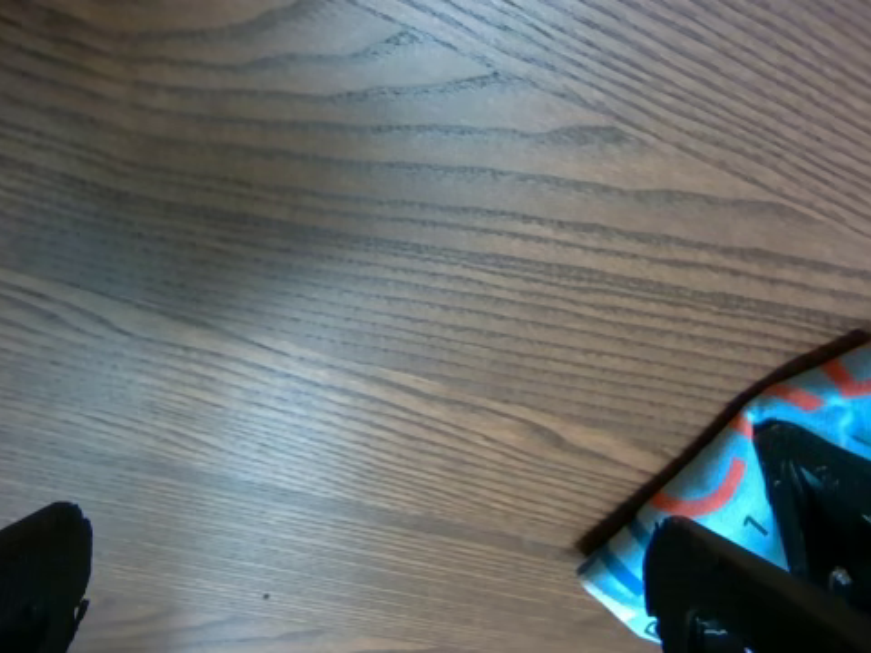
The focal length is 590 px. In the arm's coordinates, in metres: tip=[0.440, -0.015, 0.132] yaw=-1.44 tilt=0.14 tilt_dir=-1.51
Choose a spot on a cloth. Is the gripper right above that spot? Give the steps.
Cloth: pixel (868, 399)
Where the gripper would land: (319, 252)
Error right in the image ~ 0.239 m
Error up in the image ~ -0.069 m
Image right, in the arm's axes = (cos(yaw), sin(yaw)) = (cos(-1.44), sin(-1.44)) = (0.130, -0.991)
Image up, in the arm's axes = (-sin(yaw), cos(yaw)) = (0.991, 0.130)
Move = error right * image right + error up * image up = 0.239 * (0.130, -0.991) + (-0.069) * (0.991, 0.130) = (-0.037, -0.246) m
Goal = tip + move = (0.440, -0.015) + (-0.037, -0.246) = (0.403, -0.261) m
Distance to move = sqrt((-0.037)**2 + (-0.246)**2) = 0.249 m
Lined up (within 0.02 m)? 0.249 >= 0.02, so no
